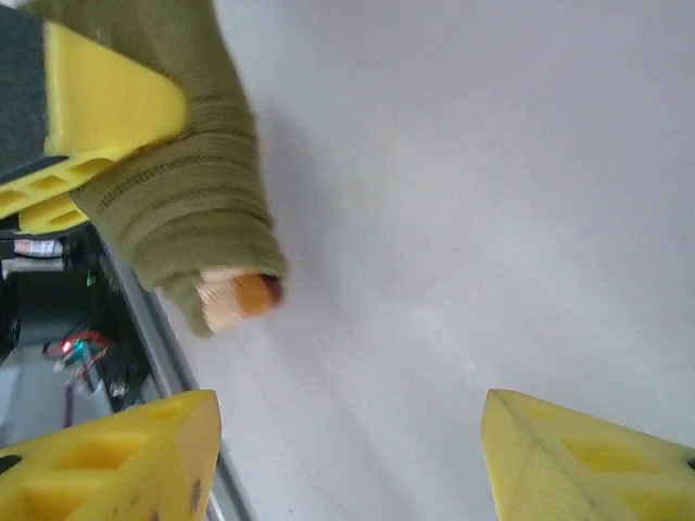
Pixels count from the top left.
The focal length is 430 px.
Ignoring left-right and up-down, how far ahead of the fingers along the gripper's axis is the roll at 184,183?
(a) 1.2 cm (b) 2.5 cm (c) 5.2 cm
c
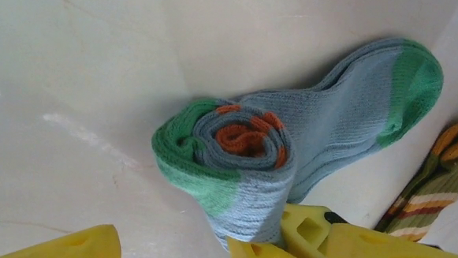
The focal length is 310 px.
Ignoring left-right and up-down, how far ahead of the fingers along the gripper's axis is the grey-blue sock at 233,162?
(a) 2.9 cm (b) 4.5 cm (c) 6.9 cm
a
